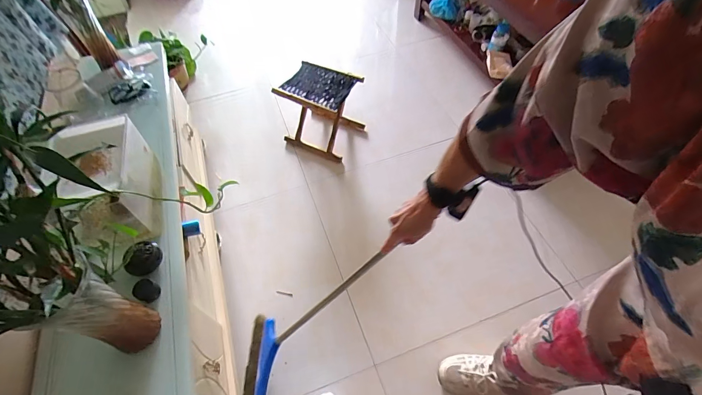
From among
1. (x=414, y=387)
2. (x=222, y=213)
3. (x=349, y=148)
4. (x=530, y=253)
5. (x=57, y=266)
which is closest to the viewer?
(x=57, y=266)

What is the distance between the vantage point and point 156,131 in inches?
54.39

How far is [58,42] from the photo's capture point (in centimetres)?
136.1

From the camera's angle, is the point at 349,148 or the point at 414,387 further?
the point at 349,148

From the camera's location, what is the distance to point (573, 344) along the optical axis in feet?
1.909

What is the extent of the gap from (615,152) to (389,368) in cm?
103.1

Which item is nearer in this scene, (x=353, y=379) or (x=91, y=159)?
(x=91, y=159)

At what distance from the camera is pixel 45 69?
118.7 cm

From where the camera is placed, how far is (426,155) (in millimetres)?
1591

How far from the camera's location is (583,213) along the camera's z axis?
1.262m

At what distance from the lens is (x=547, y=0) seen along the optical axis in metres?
1.448

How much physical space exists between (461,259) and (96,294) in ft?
3.763

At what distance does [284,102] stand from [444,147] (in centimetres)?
97.8

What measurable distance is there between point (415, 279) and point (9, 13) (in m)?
1.672

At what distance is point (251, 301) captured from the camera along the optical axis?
1220 mm

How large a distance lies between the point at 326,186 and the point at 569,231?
3.284 ft

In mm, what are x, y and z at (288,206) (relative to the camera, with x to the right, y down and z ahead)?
(-282, 41, 1531)

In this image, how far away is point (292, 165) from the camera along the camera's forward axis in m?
1.638

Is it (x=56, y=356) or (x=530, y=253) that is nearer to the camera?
(x=56, y=356)

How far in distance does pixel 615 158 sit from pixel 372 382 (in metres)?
1.028

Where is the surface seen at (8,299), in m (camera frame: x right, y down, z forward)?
(-0.582, 0.174, 0.580)

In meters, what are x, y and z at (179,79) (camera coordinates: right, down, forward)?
(-0.986, -0.678, 1.954)

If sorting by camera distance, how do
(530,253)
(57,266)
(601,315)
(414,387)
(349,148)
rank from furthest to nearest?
(349,148)
(530,253)
(414,387)
(57,266)
(601,315)
